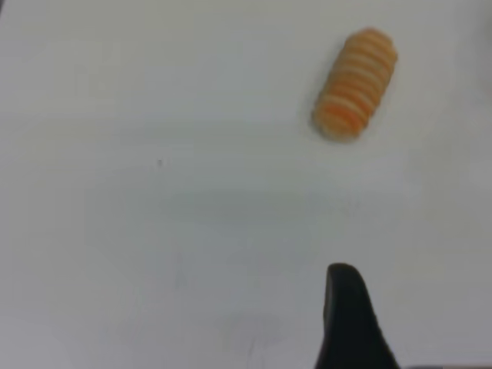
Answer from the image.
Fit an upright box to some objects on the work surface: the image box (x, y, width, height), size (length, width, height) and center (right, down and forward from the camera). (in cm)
1. orange striped croissant: [313, 28, 84, 113], [12.9, 6.0, 4.4], [12.0, -10.6, 51.8] cm

